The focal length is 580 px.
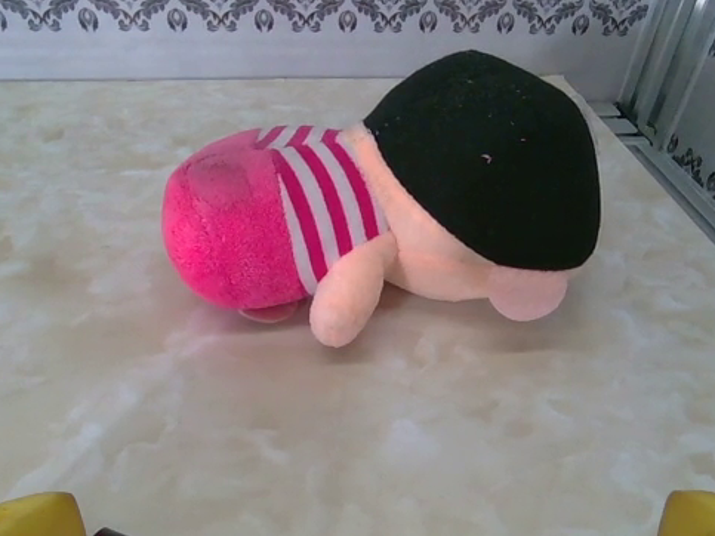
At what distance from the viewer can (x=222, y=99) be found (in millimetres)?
418

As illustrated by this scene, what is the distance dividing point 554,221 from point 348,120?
0.22 meters

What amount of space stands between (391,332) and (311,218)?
63 millimetres

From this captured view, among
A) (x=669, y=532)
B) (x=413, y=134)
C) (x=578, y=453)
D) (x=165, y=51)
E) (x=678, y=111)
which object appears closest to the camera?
(x=669, y=532)

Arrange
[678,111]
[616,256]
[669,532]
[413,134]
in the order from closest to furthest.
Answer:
[669,532] < [413,134] < [616,256] < [678,111]

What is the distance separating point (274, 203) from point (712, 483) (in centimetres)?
18.7

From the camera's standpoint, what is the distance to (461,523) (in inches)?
7.25

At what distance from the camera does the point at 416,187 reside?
22.2 centimetres

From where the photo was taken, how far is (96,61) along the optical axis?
42.9 cm

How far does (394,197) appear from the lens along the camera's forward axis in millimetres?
224

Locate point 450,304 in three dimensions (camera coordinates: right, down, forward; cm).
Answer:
(4.2, 1.7, 26.4)

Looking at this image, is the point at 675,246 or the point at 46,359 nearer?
the point at 46,359

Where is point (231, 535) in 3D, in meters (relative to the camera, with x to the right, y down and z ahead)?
(-0.040, 0.084, 0.179)

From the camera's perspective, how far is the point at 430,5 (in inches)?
17.05

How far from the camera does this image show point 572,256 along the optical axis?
0.723ft

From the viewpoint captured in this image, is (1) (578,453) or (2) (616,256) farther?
(2) (616,256)

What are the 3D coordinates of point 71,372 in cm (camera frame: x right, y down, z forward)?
(-11.2, 4.1, 22.7)

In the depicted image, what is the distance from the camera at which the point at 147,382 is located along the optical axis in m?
0.22

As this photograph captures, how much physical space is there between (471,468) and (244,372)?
0.310ft

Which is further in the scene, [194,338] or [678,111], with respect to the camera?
[678,111]

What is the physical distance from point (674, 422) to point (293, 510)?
0.486 feet

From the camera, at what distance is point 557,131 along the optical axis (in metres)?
0.22

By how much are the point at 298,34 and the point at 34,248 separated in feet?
0.81
